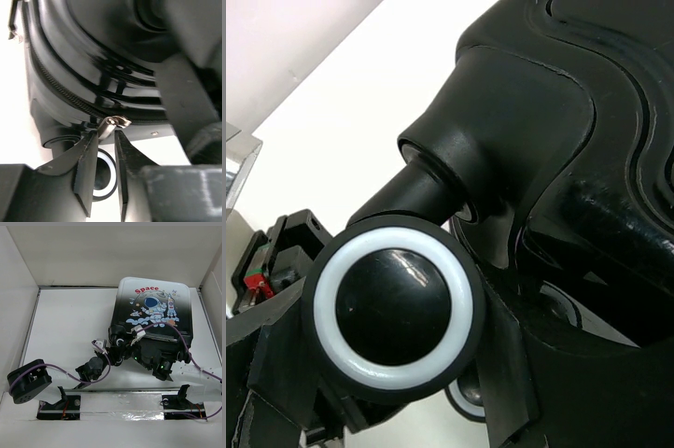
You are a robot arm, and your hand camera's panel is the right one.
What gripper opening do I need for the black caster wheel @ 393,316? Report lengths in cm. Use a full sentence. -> A grasp on the black caster wheel @ 393,316 requires a jaw opening of about 5.1 centimeters.
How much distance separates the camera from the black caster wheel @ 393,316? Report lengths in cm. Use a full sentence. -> Looking through the camera, the black caster wheel @ 393,316 is about 10.2 centimeters away.
